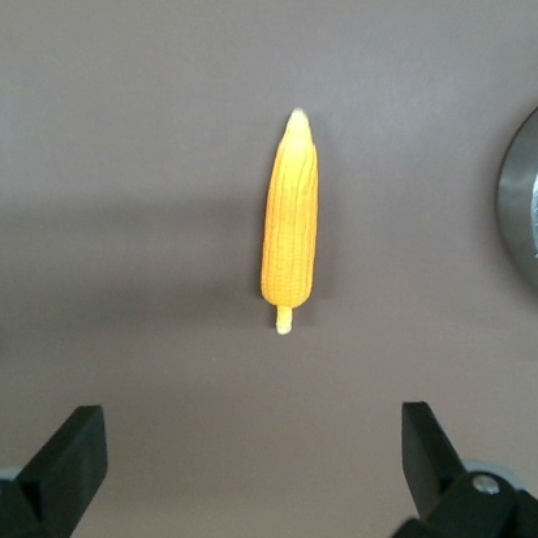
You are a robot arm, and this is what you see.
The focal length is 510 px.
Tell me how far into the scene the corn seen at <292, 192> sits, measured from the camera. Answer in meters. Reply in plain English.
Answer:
The camera is separated from the corn seen at <292, 192> by 0.44 meters.
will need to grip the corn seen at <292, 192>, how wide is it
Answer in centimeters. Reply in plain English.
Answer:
The width of the corn seen at <292, 192> is 4 centimeters.
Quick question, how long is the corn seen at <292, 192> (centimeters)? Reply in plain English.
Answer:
The longest side of the corn seen at <292, 192> is approximately 21 centimeters.
